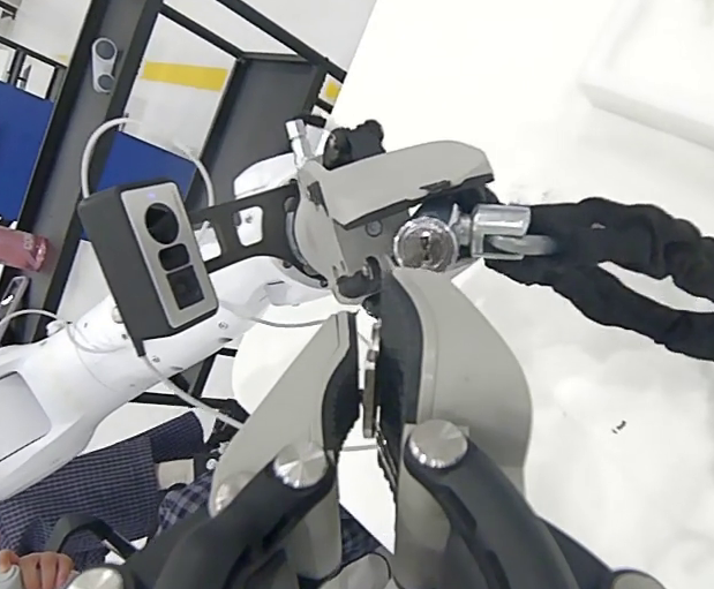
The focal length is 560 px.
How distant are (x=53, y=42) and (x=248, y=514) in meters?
4.865

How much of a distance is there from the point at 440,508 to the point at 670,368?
1.209 feet

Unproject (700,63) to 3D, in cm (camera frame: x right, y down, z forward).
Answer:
(24.7, -16.9, 38.1)

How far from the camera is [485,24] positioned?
1.880ft

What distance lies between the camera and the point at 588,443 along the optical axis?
1.358 ft

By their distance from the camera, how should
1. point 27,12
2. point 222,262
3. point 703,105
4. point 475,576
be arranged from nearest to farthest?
point 475,576 < point 222,262 < point 703,105 < point 27,12

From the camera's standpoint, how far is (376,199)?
190 mm

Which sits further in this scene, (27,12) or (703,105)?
(27,12)

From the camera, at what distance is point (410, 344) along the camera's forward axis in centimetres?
11.0

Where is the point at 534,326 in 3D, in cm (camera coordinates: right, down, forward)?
(14.8, 2.6, 46.5)

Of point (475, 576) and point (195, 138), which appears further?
point (195, 138)

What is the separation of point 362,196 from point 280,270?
0.154 meters

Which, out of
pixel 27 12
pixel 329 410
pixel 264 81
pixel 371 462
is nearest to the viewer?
pixel 329 410

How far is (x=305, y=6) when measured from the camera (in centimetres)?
197.8

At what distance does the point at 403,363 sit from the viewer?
0.367 ft

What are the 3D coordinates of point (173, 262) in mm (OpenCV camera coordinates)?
(-83, -15, 247)

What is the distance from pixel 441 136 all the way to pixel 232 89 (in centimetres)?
97.3

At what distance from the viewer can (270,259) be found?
34.1 centimetres

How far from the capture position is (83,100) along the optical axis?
1101 millimetres

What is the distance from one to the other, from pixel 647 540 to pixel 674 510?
0.095ft

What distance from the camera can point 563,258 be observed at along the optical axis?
18.8 cm

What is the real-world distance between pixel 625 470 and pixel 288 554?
1.258ft

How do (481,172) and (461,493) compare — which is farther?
(481,172)
